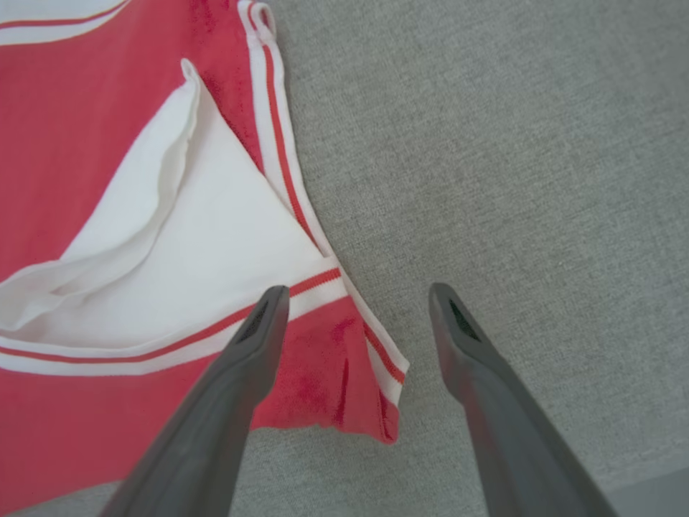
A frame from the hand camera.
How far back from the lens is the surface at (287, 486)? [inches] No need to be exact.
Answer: The camera sees the surface at (287, 486) at a depth of 5 inches.
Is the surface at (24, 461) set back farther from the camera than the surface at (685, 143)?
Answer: yes
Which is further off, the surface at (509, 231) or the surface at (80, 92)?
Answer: As for the surface at (509, 231) and the surface at (80, 92), the farther away is the surface at (80, 92).
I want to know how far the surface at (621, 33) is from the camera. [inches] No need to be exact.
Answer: The depth at the surface at (621, 33) is 5 inches.
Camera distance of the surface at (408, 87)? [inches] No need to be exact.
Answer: The camera sees the surface at (408, 87) at a depth of 6 inches.
